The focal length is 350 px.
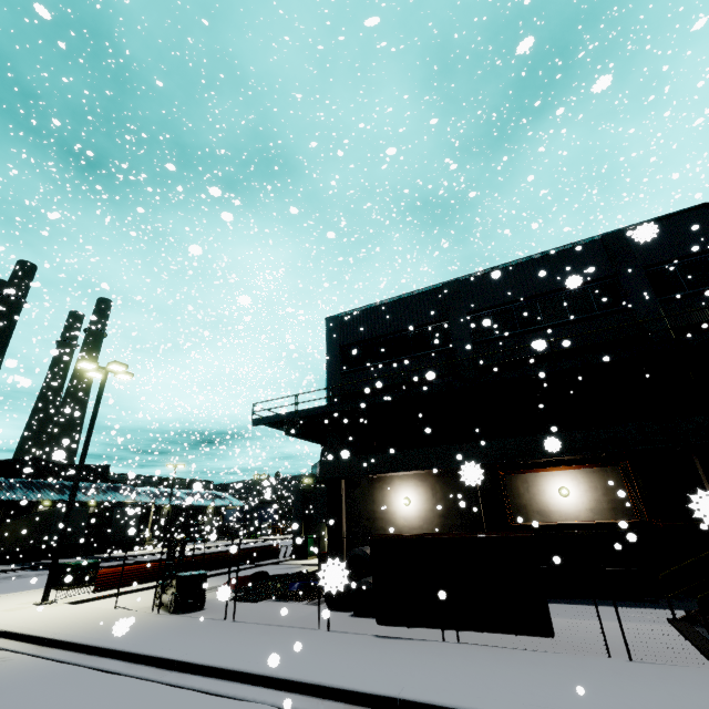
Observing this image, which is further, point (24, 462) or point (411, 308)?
point (24, 462)

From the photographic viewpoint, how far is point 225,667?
698 cm

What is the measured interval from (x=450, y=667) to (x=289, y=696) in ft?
9.59

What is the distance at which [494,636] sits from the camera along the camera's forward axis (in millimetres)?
8523

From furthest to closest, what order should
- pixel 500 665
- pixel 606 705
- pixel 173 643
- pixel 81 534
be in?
pixel 81 534
pixel 173 643
pixel 500 665
pixel 606 705

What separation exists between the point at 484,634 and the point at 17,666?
36.5 feet

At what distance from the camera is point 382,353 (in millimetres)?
21406

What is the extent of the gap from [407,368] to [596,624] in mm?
13081

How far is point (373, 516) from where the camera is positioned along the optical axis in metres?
18.1

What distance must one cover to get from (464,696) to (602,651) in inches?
160

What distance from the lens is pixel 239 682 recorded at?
6.74m

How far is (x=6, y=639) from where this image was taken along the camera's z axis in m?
10.1

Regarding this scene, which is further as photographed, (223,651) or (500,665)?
(223,651)

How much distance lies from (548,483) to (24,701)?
664 inches

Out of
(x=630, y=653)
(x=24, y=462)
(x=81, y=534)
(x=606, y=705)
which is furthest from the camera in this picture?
(x=24, y=462)

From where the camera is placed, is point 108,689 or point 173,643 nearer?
point 108,689

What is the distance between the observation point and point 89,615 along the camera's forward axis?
11719mm

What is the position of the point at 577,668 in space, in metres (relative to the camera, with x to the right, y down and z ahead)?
(3.95, 5.55, 6.27)

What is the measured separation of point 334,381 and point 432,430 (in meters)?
7.34

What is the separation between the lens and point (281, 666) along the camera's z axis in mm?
6922

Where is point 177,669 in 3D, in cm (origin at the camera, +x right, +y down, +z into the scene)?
(-371, 661, 743)

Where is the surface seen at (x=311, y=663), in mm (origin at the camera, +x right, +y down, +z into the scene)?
(-844, 6106, 7016)

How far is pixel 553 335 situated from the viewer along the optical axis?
17.3 meters
